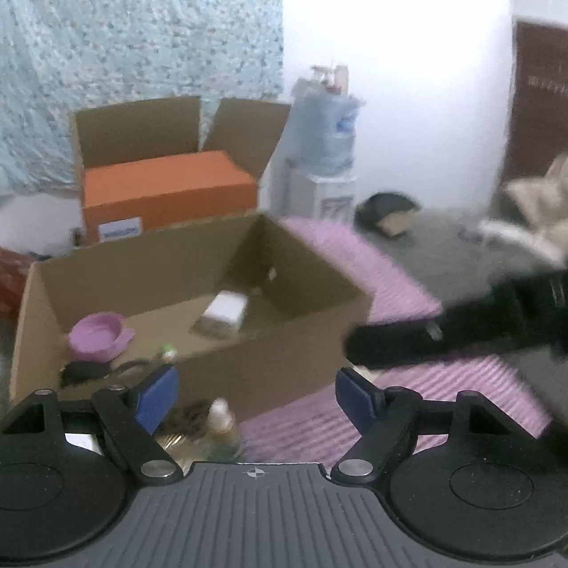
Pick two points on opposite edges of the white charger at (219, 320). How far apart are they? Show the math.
True span: about 6.2 cm
Endpoints: (213, 337), (231, 292)
Apparent span = sqrt((231 - 213)^2 + (337 - 292)^2) = 48 px
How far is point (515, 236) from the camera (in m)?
0.564
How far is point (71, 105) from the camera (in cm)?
103.5
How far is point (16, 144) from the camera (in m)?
1.016
